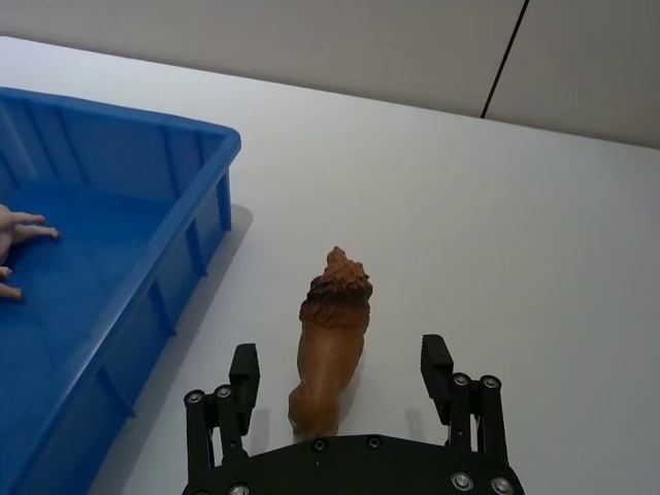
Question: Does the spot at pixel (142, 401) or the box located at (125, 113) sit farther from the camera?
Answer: That would be the box located at (125, 113).

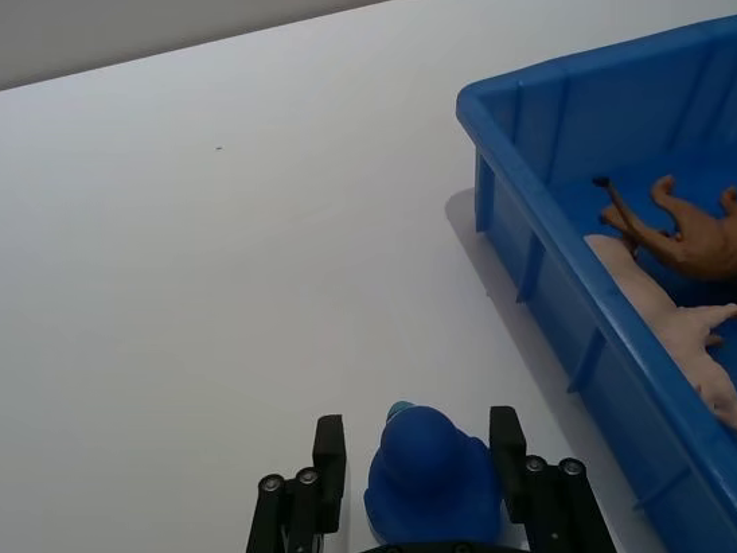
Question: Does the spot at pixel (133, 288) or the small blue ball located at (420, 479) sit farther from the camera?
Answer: That would be the spot at pixel (133, 288).

